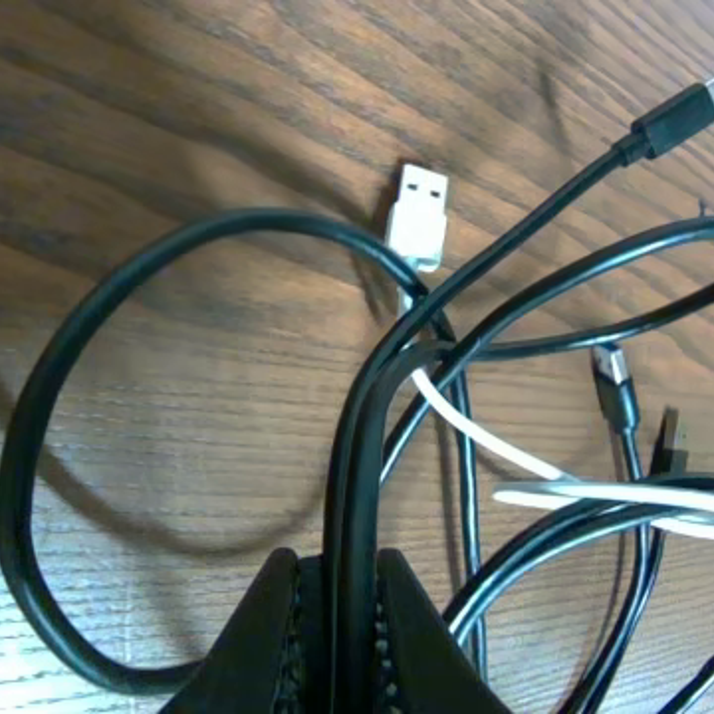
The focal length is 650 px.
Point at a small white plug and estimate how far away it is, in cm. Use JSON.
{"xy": [419, 219], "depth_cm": 16.8}
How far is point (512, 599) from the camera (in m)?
0.22
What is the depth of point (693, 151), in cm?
24.2
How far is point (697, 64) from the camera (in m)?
0.24
